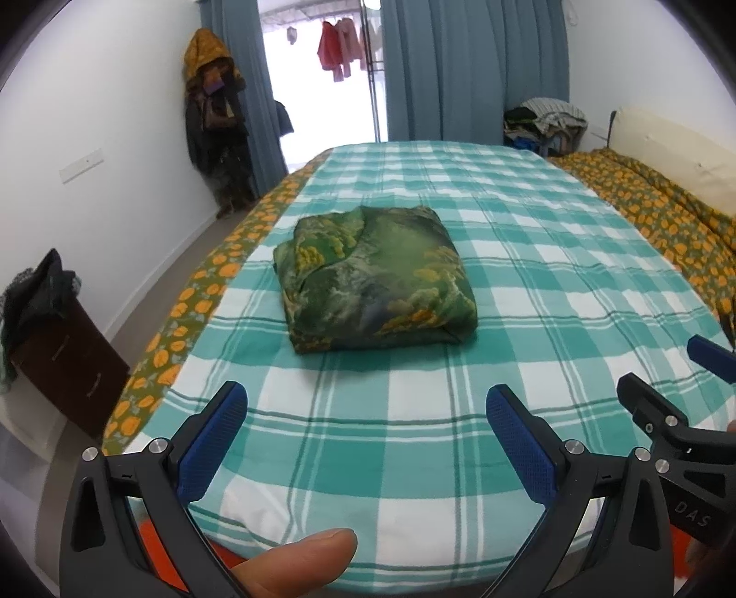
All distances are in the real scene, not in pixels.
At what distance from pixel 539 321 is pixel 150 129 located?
7.886 feet

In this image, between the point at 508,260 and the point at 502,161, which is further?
the point at 502,161

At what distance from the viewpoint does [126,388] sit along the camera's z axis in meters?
0.411

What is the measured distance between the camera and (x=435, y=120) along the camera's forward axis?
2.053 metres

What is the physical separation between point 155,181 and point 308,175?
54.18 inches

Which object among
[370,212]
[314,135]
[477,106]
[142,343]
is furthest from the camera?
[314,135]

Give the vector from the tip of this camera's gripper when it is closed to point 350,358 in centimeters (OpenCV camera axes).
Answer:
(-1.7, 4.4, 30.6)

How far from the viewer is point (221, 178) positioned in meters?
2.207

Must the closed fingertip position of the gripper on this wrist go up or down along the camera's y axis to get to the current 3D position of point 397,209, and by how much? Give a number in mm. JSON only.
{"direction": "up", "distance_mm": 239}

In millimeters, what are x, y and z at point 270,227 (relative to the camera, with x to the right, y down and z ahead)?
(-282, -248, 823)

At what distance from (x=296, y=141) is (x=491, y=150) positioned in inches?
99.27

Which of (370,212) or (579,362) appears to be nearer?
(579,362)

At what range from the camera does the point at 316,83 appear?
261.3cm

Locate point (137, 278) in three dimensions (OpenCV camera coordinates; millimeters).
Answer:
(-1621, -208, 1593)

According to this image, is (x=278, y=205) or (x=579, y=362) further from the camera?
(x=278, y=205)

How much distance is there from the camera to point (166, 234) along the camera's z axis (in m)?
1.845

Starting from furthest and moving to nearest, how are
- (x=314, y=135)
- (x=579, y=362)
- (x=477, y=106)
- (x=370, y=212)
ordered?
(x=314, y=135), (x=477, y=106), (x=370, y=212), (x=579, y=362)

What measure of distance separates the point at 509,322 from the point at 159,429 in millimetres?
602

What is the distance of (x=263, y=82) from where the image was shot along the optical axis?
5.964 feet

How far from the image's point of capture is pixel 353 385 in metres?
0.398

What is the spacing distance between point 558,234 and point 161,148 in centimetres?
243.5

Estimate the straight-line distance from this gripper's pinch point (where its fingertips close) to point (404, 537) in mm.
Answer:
232

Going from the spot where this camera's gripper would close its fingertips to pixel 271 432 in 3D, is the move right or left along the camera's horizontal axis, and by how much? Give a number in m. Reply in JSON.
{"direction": "left", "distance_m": 0.123}

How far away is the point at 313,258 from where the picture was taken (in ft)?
1.449

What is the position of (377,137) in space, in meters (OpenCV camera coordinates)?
(0.155, -1.669, 2.447)

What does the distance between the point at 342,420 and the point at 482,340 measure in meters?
0.244

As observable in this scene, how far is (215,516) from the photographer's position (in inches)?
9.64
